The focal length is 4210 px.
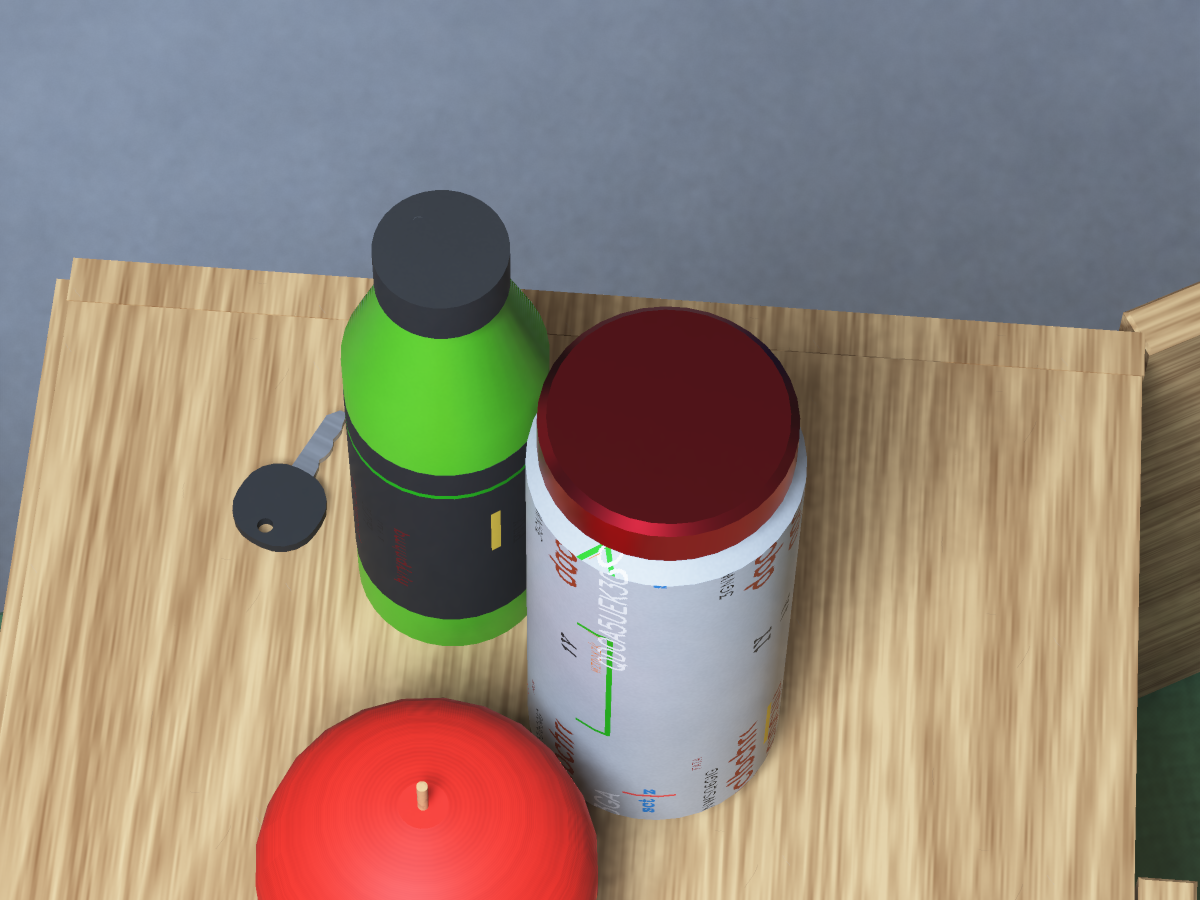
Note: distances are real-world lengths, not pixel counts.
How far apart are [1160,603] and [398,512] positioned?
325 millimetres

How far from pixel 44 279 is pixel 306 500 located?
1.185m

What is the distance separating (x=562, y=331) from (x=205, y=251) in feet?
3.813

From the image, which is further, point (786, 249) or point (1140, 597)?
point (786, 249)

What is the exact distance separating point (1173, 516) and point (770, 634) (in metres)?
0.259

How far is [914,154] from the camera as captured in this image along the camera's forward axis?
2246mm

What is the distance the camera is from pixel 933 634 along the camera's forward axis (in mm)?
1030

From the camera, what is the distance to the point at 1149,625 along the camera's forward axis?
4.034ft

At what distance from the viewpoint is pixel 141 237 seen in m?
2.216

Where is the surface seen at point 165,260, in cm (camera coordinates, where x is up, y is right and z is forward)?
(10.0, -22.8, 220.9)

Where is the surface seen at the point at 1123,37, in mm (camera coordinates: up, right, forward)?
(224, 284, 2283)

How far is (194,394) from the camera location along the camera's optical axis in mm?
1060

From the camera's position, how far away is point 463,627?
1.018 meters

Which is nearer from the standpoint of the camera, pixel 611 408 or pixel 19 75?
pixel 611 408

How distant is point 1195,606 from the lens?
4.046 feet

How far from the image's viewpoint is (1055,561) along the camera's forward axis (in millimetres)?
1040

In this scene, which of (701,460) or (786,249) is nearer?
(701,460)
